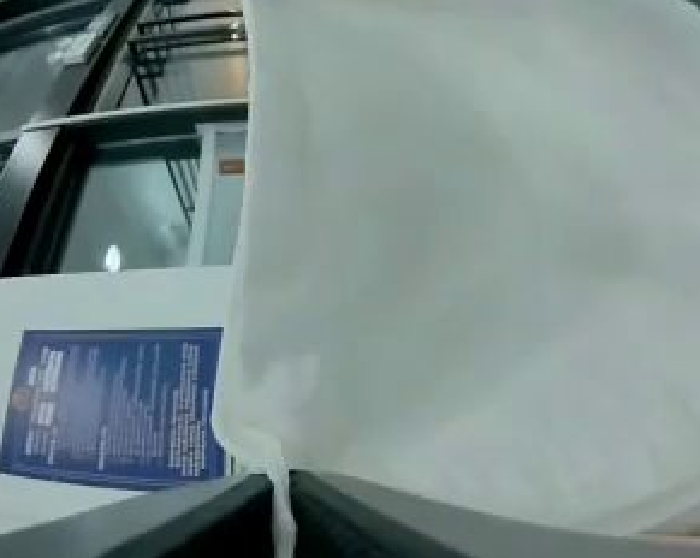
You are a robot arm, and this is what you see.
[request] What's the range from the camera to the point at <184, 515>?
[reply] The depth is 6.6 centimeters.
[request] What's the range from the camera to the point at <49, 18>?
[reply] The depth is 212.5 centimeters.
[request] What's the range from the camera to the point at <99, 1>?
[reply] The depth is 218.8 centimeters.
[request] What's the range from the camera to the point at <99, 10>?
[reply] The depth is 225.4 centimeters.
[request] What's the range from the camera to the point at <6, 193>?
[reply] The depth is 104.7 centimeters.
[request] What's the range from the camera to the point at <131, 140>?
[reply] The depth is 142.1 centimeters.
